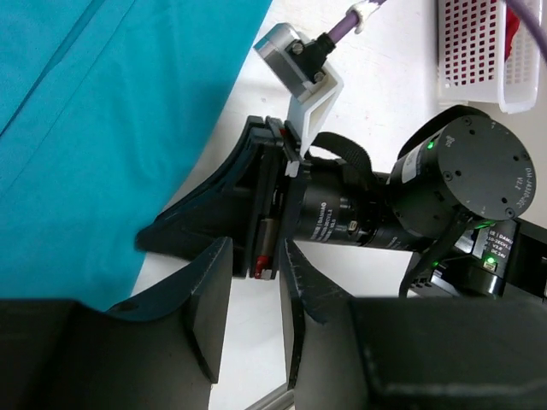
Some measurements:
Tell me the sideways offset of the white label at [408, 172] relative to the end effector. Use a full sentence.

Measured sideways from the fingers, the position of the white label at [408, 172] is 9.3 centimetres right.

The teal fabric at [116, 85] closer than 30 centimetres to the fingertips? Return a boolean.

True

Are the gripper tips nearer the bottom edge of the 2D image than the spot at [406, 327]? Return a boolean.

False.

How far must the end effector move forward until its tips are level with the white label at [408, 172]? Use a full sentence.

The remaining forward travel before the fingers are even with the white label at [408, 172] is 6.7 centimetres.

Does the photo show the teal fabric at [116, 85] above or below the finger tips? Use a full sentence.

The teal fabric at [116, 85] appears above the finger tips in the photo.

